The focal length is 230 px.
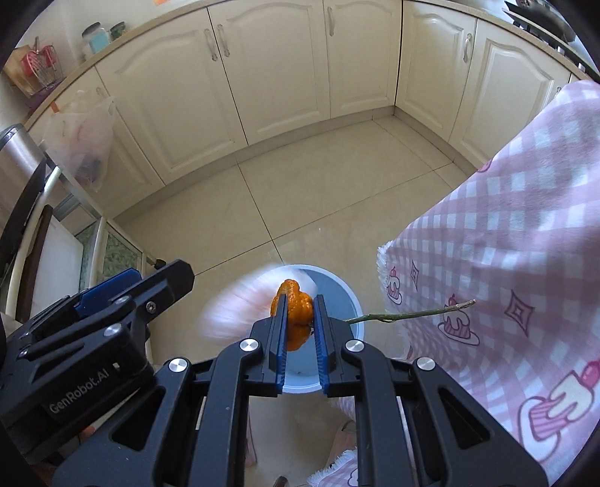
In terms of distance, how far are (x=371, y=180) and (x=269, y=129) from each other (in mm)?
513

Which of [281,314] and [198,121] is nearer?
[281,314]

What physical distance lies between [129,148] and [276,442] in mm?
1170

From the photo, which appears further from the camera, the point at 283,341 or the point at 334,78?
the point at 334,78

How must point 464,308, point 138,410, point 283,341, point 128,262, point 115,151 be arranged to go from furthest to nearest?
1. point 115,151
2. point 128,262
3. point 464,308
4. point 283,341
5. point 138,410

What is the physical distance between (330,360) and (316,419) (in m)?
0.634

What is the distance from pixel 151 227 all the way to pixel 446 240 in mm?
1117

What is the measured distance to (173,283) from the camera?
105 mm

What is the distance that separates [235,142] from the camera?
3.086 ft

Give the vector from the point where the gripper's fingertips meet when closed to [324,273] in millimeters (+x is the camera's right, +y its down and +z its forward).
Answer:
(47, 20, 313)

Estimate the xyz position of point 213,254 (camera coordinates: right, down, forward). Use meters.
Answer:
(-0.319, 0.040, 0.817)

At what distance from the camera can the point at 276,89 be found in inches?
31.78

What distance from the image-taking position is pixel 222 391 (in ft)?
0.169

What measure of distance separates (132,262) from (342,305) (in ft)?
2.184

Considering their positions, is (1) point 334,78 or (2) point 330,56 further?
(1) point 334,78

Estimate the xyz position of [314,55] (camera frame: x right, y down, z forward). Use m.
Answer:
(0.063, -0.782, 0.724)

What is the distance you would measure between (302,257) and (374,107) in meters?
0.947

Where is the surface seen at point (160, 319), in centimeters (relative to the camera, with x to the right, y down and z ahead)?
(-50.8, 27.7, 70.4)

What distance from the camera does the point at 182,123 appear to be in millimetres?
750

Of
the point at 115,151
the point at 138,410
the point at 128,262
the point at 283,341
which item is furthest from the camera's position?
the point at 115,151

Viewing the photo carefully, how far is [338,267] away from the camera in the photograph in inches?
29.17

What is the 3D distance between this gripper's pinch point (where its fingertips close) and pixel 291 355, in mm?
522

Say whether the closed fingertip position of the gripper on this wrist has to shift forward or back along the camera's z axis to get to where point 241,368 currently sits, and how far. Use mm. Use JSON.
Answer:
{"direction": "back", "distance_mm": 66}

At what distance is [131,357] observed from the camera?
50mm

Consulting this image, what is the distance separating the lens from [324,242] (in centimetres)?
79.2

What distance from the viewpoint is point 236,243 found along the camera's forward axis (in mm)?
830

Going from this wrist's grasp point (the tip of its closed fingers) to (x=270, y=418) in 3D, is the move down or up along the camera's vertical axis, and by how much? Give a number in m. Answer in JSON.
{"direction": "down", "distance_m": 0.465}
